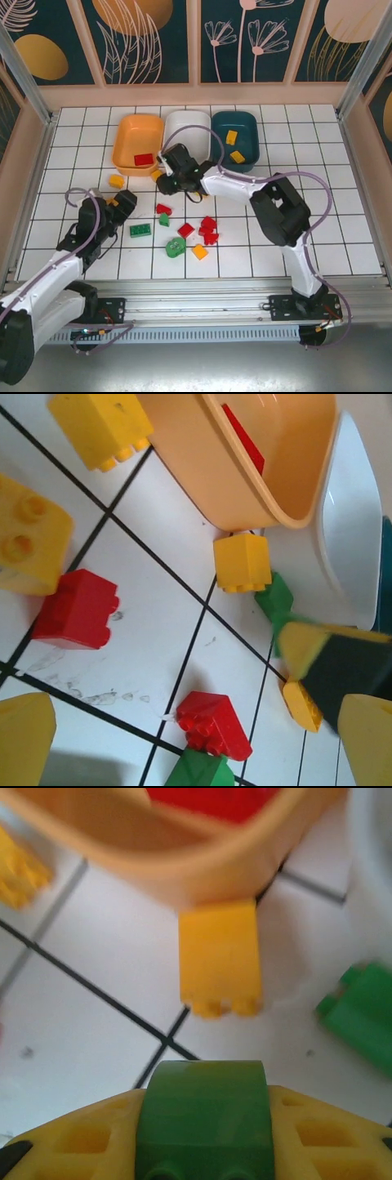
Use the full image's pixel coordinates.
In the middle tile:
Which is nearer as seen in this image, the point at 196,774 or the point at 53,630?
the point at 53,630

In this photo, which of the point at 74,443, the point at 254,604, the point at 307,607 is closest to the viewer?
the point at 74,443

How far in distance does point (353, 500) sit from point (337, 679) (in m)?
0.358

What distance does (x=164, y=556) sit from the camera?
0.220 meters

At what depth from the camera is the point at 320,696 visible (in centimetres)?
18.4

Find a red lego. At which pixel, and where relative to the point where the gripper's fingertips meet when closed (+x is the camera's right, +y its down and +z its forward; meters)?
(79, 611), offset (-0.049, -0.026, 0.042)

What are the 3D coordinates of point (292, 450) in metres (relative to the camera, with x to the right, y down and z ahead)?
(0.099, -0.145, 0.334)

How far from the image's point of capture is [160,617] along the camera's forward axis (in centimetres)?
21.1

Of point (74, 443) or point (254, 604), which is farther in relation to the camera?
point (254, 604)

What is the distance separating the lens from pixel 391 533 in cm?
49.1

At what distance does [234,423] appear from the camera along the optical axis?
10.05 inches

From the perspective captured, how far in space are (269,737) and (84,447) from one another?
27.2 centimetres

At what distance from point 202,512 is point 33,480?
12.8 cm

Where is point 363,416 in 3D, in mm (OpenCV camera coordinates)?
(244, -252, 468)

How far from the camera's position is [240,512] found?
0.752 ft

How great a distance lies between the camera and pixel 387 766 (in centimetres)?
7.3

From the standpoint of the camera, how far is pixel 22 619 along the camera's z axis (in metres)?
0.147

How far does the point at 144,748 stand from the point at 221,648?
96 millimetres
